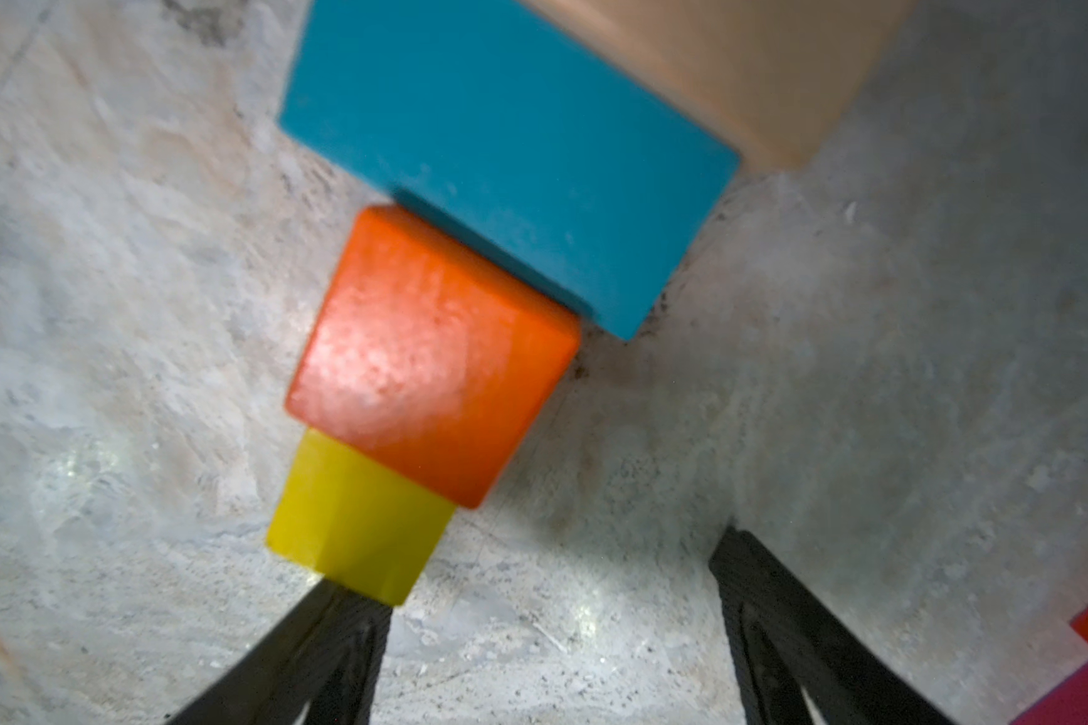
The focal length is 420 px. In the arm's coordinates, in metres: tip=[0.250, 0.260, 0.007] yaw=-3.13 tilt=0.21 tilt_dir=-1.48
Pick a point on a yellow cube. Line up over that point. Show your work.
Yellow cube: pixel (354, 518)
Where the gripper would land: (552, 572)
Error right in the image ≈ -0.034 m
Error up in the image ≈ 0.028 m
Image right, in the arm's axes = (cos(yaw), sin(yaw)) = (cos(-3.13), sin(-3.13)) = (-1.000, -0.012)
Image up, in the arm's axes = (-sin(yaw), cos(yaw)) = (0.012, -1.000)
Move = error right × image right + error up × image up = -0.034 × (-1.000, -0.012) + 0.028 × (0.012, -1.000) = (0.034, -0.028) m
New position = tip + move = (0.250, 0.260) + (0.034, -0.028) = (0.284, 0.232) m
Length of the move = √(0.034² + (-0.028)²) = 0.044 m
Lined up before the move (within 0.02 m)? 0.044 ≥ 0.02, so no
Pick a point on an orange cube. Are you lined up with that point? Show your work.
Orange cube: pixel (425, 357)
Where the gripper would land: (552, 572)
Error right in the image ≈ -0.017 m
Error up in the image ≈ 0.057 m
Image right, in the arm's axes = (cos(yaw), sin(yaw)) = (cos(-3.13), sin(-3.13)) = (-1.000, -0.012)
Image up, in the arm's axes = (-sin(yaw), cos(yaw)) = (0.012, -1.000)
Move = error right × image right + error up × image up = -0.017 × (-1.000, -0.012) + 0.057 × (0.012, -1.000) = (0.018, -0.057) m
New position = tip + move = (0.250, 0.260) + (0.018, -0.057) = (0.268, 0.203) m
Length of the move = √(0.018² + (-0.057)²) = 0.060 m
Lined up (within 0.02 m)? 0.060 ≥ 0.02, so no
